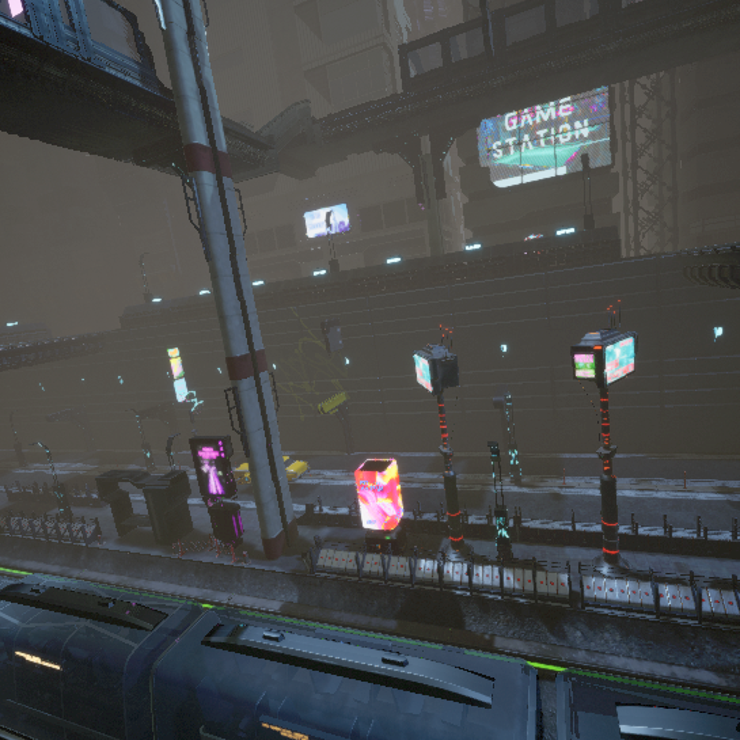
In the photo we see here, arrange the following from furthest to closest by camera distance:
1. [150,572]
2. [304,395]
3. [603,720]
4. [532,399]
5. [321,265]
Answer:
[321,265]
[304,395]
[532,399]
[150,572]
[603,720]

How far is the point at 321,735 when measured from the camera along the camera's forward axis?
25.7 ft

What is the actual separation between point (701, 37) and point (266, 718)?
34993 millimetres

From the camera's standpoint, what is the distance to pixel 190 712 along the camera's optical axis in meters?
10.4

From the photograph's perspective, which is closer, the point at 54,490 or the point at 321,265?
the point at 54,490

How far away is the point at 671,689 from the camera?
516 inches

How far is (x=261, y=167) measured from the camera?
25.5 meters

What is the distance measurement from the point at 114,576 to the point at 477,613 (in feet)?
60.5

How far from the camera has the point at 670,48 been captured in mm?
23976

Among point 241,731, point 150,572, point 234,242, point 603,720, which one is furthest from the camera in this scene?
point 150,572

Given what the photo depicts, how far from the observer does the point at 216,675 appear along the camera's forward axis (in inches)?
442

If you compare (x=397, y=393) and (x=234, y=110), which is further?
(x=234, y=110)

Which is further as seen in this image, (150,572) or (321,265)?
(321,265)

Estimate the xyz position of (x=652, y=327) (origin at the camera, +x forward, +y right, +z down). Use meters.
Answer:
(25.49, 16.74, -2.50)

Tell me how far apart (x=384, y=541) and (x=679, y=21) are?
3054 cm

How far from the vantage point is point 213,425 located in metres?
39.5

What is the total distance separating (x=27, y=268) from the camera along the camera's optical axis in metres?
66.0

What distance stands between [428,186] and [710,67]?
69.5ft

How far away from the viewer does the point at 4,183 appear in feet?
196

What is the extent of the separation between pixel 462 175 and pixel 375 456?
2491 centimetres

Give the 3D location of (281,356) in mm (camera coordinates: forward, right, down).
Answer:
(35513, -7171, -1113)

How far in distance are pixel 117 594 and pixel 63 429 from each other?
43648 millimetres

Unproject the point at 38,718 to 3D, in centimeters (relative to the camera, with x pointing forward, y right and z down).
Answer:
(1266, -952, 1004)
